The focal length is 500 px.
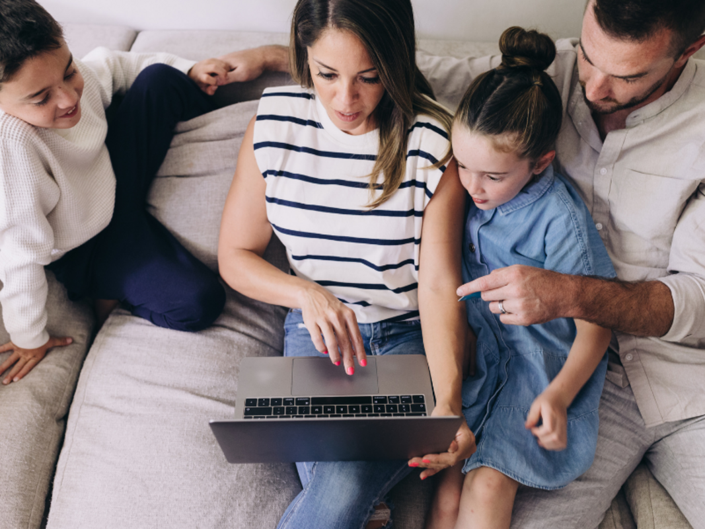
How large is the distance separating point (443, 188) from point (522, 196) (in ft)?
0.63

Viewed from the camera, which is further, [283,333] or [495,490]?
[283,333]

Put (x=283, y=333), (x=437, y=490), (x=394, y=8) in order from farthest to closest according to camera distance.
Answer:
(x=283, y=333) → (x=437, y=490) → (x=394, y=8)

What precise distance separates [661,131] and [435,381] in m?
0.80

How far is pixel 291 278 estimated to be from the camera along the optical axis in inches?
49.1

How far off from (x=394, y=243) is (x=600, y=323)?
0.50 meters

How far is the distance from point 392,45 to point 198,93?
0.75 m

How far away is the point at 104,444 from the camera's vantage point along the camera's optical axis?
1199mm

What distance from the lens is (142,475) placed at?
114 cm

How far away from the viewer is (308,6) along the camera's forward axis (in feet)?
3.43

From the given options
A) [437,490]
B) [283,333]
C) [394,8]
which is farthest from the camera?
[283,333]

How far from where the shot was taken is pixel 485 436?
45.8 inches

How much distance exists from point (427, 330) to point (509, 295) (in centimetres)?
24

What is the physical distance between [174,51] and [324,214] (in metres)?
0.89

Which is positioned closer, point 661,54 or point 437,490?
point 661,54

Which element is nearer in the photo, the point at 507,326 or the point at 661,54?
the point at 661,54

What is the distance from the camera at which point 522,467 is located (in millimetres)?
1104

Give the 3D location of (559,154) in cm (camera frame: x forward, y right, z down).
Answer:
(133, 55, -29)

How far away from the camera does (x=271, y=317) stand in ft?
4.96

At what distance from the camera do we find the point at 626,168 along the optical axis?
1.25m

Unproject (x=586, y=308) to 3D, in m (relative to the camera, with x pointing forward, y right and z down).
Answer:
(1.08, 0.51, 0.10)

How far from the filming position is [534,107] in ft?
3.52

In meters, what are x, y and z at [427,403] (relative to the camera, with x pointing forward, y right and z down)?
(1.05, 0.16, 0.29)
